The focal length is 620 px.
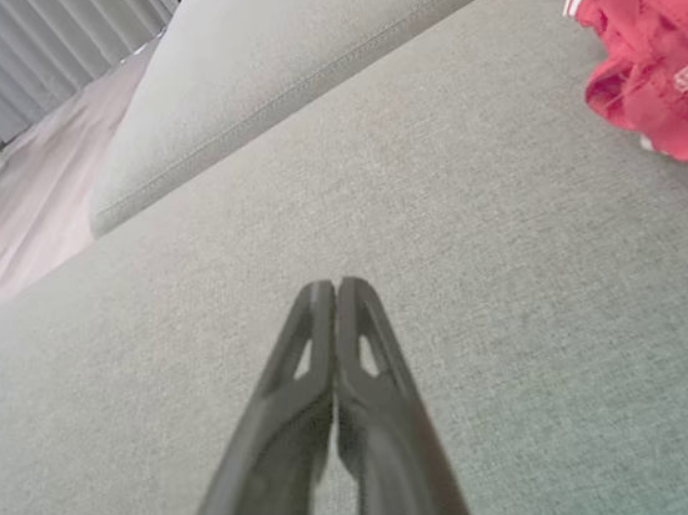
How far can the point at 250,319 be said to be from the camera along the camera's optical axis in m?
0.285

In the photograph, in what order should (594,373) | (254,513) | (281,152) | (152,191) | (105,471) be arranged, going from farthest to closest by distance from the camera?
(152,191), (281,152), (105,471), (594,373), (254,513)

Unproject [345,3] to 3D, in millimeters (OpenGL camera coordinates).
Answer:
(1, 276, -663)

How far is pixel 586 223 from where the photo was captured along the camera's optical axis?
218 millimetres

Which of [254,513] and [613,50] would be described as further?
[613,50]

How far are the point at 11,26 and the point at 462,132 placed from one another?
4111 mm

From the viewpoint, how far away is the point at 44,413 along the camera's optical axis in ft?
1.105

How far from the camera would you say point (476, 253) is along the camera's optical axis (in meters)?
0.235

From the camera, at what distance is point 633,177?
22.0cm

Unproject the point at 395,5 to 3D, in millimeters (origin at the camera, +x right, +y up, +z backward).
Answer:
(52, 257, -624)

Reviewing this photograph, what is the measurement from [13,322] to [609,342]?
44.8 cm

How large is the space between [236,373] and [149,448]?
5.0 cm

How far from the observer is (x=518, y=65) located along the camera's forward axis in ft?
1.020

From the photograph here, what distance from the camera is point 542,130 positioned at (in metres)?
0.263

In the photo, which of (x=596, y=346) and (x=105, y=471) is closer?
(x=596, y=346)

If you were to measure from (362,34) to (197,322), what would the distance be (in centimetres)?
42.0

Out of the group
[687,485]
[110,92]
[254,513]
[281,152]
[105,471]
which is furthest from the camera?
[110,92]

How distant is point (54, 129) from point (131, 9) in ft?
2.835

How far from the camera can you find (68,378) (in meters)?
0.346

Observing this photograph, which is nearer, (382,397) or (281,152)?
(382,397)

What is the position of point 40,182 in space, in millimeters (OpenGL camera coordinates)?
(-1300, 321, -2595)

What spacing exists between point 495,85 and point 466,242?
0.110 m

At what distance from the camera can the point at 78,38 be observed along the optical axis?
144.48 inches
